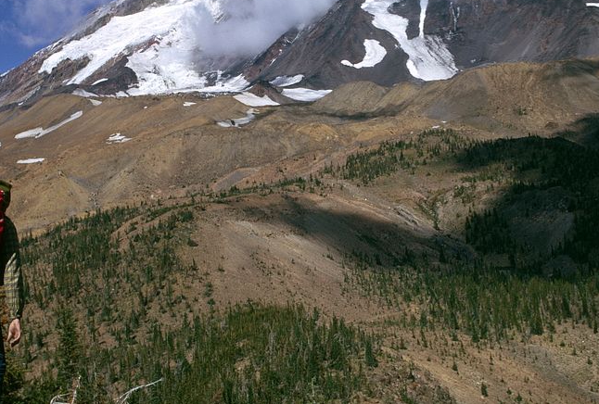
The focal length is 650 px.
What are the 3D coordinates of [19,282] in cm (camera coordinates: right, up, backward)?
(-242, -69, -552)

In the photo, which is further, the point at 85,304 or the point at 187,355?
the point at 85,304

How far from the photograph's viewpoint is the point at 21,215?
60213 millimetres

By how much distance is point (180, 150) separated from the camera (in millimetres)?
75114

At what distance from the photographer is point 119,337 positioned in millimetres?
22728

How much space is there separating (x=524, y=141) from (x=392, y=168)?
12.3 meters

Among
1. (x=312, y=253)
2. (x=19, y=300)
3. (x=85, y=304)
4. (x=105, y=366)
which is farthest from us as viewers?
(x=312, y=253)

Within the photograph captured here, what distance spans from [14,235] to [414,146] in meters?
59.3

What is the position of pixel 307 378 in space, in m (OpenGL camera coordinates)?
(0.18, -4.19, -15.49)

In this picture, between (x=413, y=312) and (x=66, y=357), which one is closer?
(x=66, y=357)

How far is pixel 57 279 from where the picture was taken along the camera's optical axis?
2773 centimetres

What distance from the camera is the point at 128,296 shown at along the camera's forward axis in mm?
26210

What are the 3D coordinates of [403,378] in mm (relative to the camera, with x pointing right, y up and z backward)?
(2660, -4524, -16835)

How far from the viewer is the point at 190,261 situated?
2937 centimetres

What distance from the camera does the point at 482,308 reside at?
2873 cm

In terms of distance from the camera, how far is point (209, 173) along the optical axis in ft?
238

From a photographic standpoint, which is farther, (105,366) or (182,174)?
(182,174)

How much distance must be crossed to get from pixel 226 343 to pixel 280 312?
5.09 metres

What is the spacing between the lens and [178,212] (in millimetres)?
34737

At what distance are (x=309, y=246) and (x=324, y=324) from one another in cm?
1513

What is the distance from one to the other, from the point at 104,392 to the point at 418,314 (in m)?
22.2

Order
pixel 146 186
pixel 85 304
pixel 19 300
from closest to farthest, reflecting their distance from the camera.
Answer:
pixel 19 300
pixel 85 304
pixel 146 186

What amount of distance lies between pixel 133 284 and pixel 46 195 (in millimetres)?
40578
